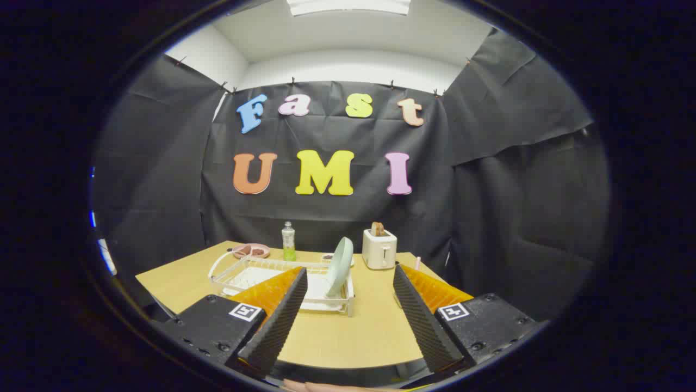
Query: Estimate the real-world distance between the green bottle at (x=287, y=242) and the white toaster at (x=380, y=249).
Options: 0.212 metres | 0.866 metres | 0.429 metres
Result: 0.429 metres
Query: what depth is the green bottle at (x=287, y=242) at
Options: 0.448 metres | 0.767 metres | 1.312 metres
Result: 0.767 metres
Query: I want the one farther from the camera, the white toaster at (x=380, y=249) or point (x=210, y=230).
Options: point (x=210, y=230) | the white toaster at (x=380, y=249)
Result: point (x=210, y=230)
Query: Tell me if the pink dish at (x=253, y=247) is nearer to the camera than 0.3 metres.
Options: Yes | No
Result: No
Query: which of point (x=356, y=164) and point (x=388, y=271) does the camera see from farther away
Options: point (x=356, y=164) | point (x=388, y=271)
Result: point (x=356, y=164)
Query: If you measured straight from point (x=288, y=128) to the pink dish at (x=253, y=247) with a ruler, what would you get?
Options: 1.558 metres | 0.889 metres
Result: 0.889 metres
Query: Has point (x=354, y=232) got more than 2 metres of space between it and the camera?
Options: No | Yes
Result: No
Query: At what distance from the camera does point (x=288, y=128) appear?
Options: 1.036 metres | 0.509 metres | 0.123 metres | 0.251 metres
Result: 1.036 metres
